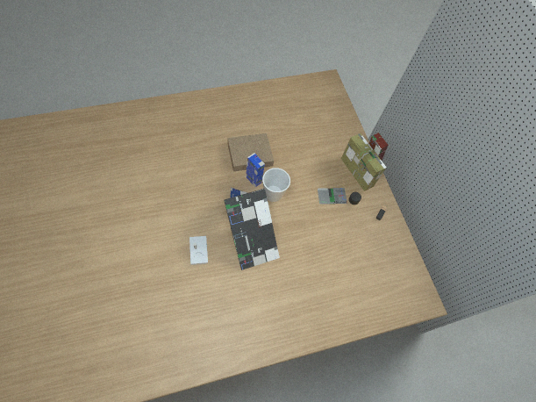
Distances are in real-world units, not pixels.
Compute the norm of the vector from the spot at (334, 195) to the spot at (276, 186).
About 7.1 inches.
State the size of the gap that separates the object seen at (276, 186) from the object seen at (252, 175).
About 0.4 inches.
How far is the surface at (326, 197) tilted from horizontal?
About 0 degrees.
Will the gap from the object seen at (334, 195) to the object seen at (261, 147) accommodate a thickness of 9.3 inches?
No.
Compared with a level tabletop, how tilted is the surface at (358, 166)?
About 90 degrees.
